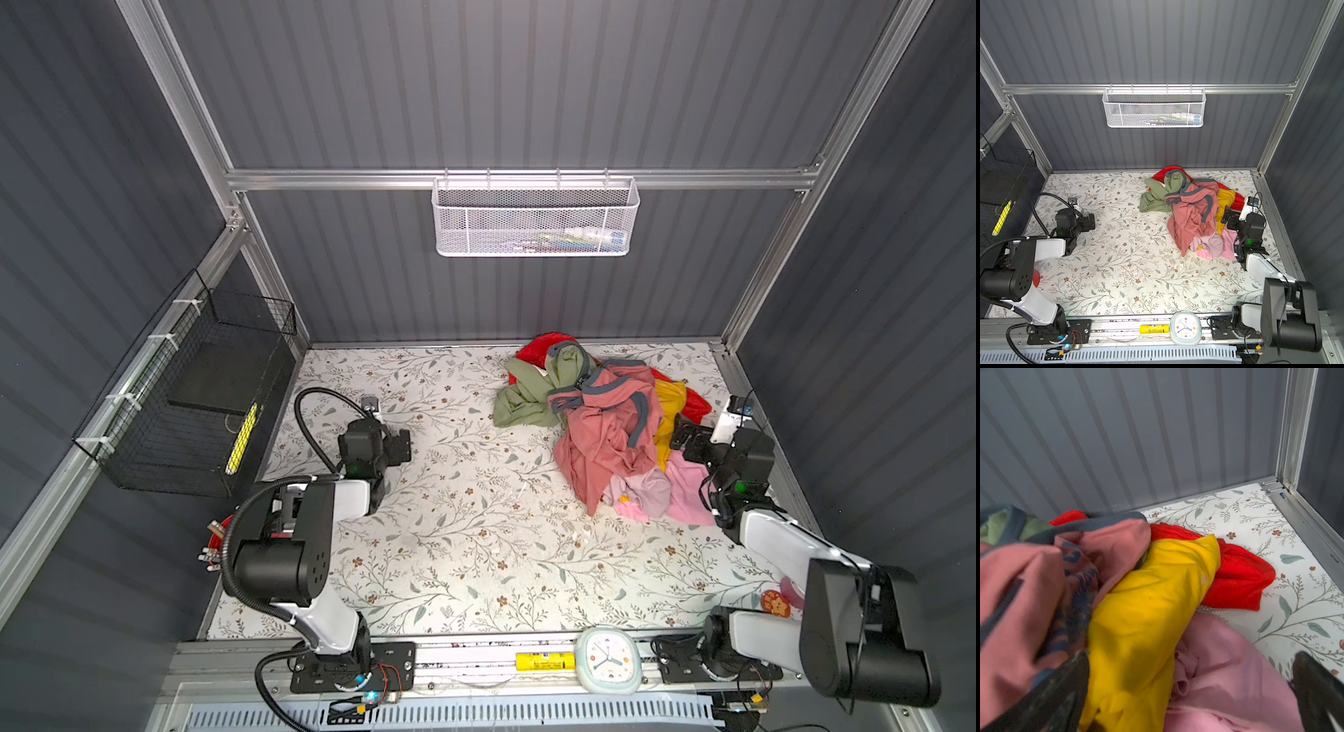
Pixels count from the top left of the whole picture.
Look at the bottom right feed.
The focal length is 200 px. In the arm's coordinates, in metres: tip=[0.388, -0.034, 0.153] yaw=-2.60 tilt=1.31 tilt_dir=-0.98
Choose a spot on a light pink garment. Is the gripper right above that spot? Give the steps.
Light pink garment: at (1229, 679)
Spot straight below the gripper: (1210, 714)
Gap right in the image ≈ 0.019 m
Gap up in the image ≈ 0.025 m
Image right, in the arm's axes = (cos(yaw), sin(yaw)) = (cos(-2.60), sin(-2.60)) = (-0.857, -0.516)
Image up, in the arm's axes = (-sin(yaw), cos(yaw)) = (0.516, -0.857)
Move = gap right * image right + gap up * image up = 0.019 * (-0.857, -0.516) + 0.025 * (0.516, -0.857) = (-0.003, -0.031) m
Target = tip + move = (0.388, -0.034) + (-0.003, -0.031) = (0.385, -0.065) m
Distance to move = sqrt((-0.003)^2 + (-0.031)^2) = 0.031 m
Lined up (within 0.02 m)? 0.031 >= 0.02, so no
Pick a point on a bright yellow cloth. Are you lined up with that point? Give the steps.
Bright yellow cloth: at (1151, 611)
Spot straight below the gripper: (1210, 714)
Gap right in the image ≈ -0.036 m
Gap up in the image ≈ 0.051 m
Image right, in the arm's axes = (cos(yaw), sin(yaw)) = (cos(-2.60), sin(-2.60)) = (-0.857, -0.516)
Image up, in the arm's axes = (-sin(yaw), cos(yaw)) = (0.516, -0.857)
Move = gap right * image right + gap up * image up = -0.036 * (-0.857, -0.516) + 0.051 * (0.516, -0.857) = (0.057, -0.025) m
Target = tip + move = (0.388, -0.034) + (0.057, -0.025) = (0.445, -0.059) m
Distance to move = sqrt(0.057^2 + (-0.025)^2) = 0.062 m
Lined up (within 0.02 m)? 0.062 >= 0.02, so no
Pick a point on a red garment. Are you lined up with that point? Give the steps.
Red garment: at (1239, 577)
Spot straight below the gripper: (1210, 714)
Gap right in the image ≈ 0.046 m
Gap up in the image ≈ 0.133 m
Image right, in the arm's axes = (cos(yaw), sin(yaw)) = (cos(-2.60), sin(-2.60)) = (-0.857, -0.516)
Image up, in the arm's axes = (-sin(yaw), cos(yaw)) = (0.516, -0.857)
Move = gap right * image right + gap up * image up = 0.046 * (-0.857, -0.516) + 0.133 * (0.516, -0.857) = (0.029, -0.138) m
Target = tip + move = (0.388, -0.034) + (0.029, -0.138) = (0.417, -0.172) m
Distance to move = sqrt(0.029^2 + (-0.138)^2) = 0.141 m
Lined up (within 0.02 m)? 0.141 >= 0.02, so no
